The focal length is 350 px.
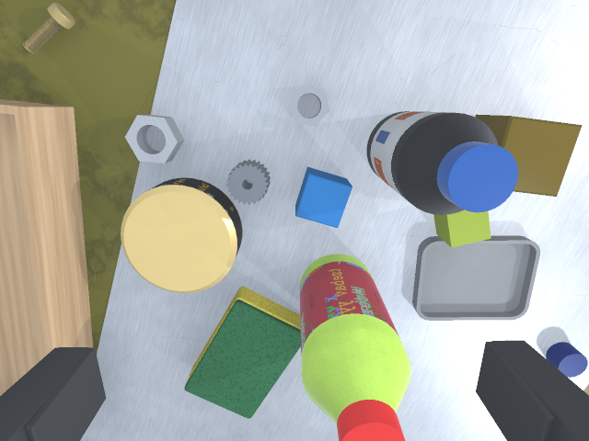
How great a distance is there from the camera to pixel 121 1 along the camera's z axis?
0.240m

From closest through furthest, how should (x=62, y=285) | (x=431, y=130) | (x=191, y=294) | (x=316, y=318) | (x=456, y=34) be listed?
1. (x=431, y=130)
2. (x=316, y=318)
3. (x=456, y=34)
4. (x=62, y=285)
5. (x=191, y=294)

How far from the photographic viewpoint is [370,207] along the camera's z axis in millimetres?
283

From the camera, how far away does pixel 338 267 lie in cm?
27.0

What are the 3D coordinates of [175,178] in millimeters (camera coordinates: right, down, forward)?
(-91, -32, 271)

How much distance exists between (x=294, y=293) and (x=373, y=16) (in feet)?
0.720

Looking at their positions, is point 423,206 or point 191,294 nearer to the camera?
point 423,206

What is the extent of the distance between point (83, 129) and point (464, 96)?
0.929 feet

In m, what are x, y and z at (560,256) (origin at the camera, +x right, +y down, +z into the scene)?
(0.222, 0.030, 0.296)

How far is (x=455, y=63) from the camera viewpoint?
0.823 ft

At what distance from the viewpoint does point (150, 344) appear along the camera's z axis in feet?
1.060

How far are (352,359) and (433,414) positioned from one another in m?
0.227

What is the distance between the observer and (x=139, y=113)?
0.862ft

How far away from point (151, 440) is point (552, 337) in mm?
397

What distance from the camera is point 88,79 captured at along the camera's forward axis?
0.838 feet

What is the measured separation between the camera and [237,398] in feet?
1.001

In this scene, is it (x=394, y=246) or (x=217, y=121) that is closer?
(x=217, y=121)
